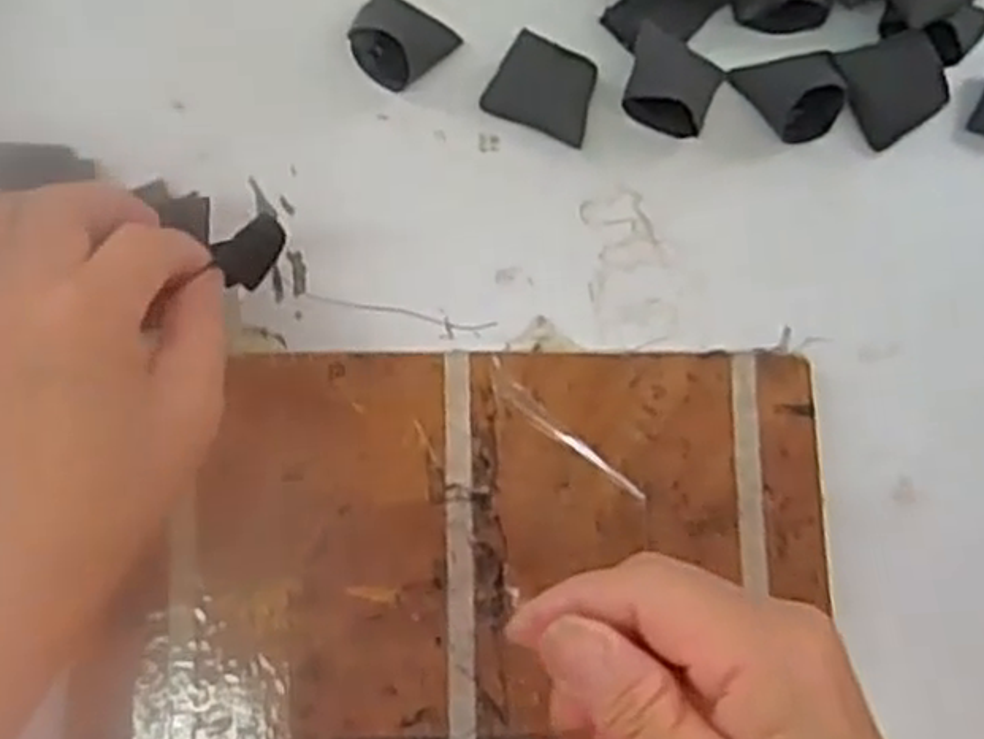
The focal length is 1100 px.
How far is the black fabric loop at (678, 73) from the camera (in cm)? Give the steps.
Endpoints: (685, 42), (647, 129)
Physical span ≈ 3.8 cm
Span in pixels = √((685 - 647)² + (129 - 42)²) = 95 px
Depth = focal length · physical span / span in pixels = 1100 · 3.8 / 95 = 44.0 cm
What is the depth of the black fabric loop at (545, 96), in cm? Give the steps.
Endpoints: (483, 92), (585, 133)
Physical span ≈ 4.4 cm
Span in pixels = √((585 - 483)² + (133 - 92)²) = 110 px
Depth = focal length · physical span / span in pixels = 1100 · 4.4 / 110 = 44.0 cm
